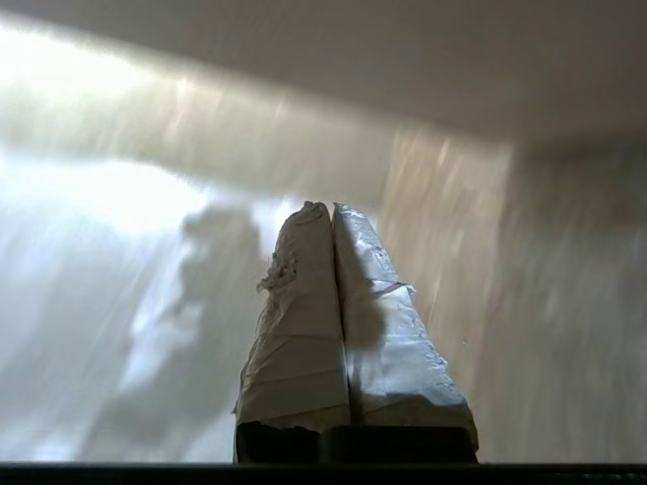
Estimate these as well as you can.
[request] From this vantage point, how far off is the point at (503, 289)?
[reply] 333 mm.
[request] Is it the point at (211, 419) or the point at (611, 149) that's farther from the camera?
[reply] The point at (211, 419).
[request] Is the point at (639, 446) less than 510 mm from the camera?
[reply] Yep.
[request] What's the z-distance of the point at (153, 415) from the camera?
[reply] 492 mm.
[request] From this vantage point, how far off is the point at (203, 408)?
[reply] 510 mm.
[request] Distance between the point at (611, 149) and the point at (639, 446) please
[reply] 164 mm.
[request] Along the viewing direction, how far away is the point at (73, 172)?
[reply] 437 mm.
